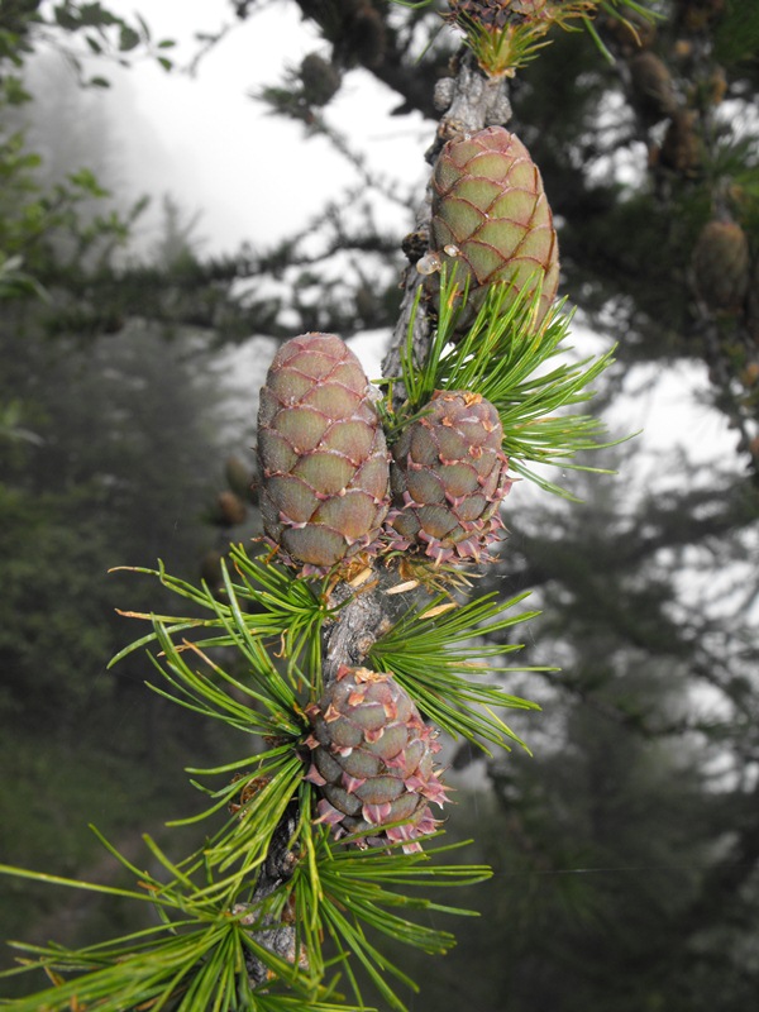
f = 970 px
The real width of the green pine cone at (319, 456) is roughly 0.032m.
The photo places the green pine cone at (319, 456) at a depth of 0.236m.
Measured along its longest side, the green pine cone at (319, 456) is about 0.059m.
